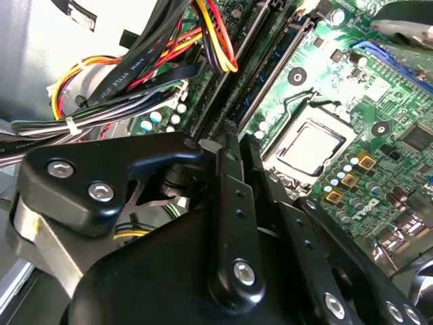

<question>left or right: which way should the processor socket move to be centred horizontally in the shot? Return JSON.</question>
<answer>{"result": "left"}</answer>
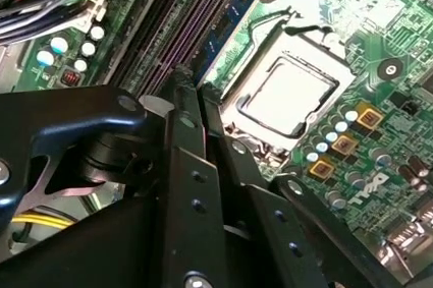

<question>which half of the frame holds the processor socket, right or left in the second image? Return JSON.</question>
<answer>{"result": "right"}</answer>
